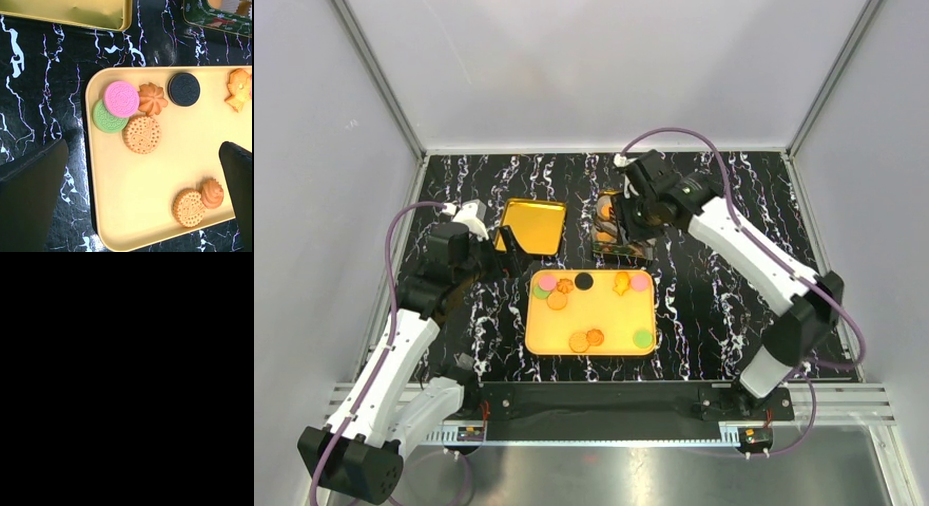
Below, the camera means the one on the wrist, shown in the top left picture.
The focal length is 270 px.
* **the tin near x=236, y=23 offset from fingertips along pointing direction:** 250 millimetres
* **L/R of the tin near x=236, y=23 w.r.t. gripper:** right
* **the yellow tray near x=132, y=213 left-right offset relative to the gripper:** left 16 millimetres
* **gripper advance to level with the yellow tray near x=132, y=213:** 39 millimetres
